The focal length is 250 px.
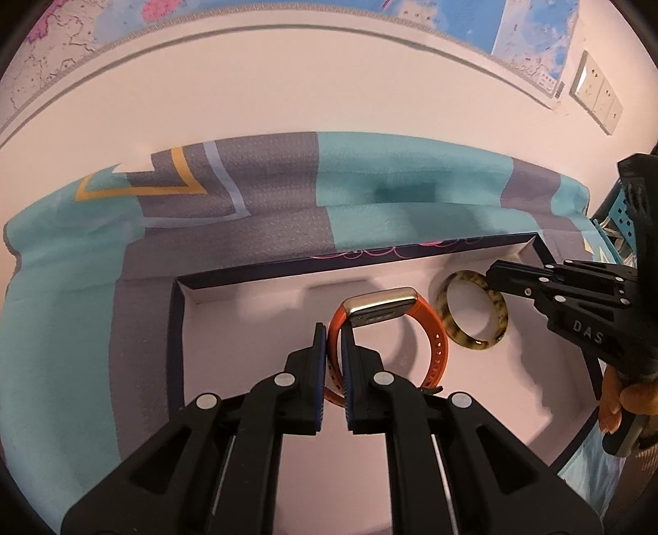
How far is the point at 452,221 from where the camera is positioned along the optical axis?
21.4 cm

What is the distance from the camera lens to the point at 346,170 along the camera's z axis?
8.32 inches

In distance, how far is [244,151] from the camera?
17.9 cm

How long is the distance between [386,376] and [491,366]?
120 mm

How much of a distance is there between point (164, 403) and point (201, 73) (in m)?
0.221

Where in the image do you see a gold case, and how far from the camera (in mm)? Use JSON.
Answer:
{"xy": [381, 306], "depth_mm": 129}

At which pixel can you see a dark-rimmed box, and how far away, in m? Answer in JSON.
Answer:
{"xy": [177, 329], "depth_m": 0.111}

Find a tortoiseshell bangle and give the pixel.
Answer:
(452, 329)

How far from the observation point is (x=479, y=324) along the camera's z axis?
15.7 cm

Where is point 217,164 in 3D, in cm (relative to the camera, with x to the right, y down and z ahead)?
(-9.1, -8.1, 17.7)

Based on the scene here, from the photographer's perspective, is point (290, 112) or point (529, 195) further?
point (529, 195)

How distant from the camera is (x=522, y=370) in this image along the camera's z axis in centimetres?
13.9

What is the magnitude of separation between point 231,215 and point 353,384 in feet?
0.606

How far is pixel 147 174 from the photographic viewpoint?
0.160 m

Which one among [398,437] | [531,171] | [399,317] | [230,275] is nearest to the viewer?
[398,437]

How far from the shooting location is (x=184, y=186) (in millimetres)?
183

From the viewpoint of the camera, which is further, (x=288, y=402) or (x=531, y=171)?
(x=531, y=171)

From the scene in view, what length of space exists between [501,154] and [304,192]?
25.0 cm

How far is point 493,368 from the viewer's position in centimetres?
13.9

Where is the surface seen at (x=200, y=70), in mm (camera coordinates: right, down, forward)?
(-96, -143, 125)
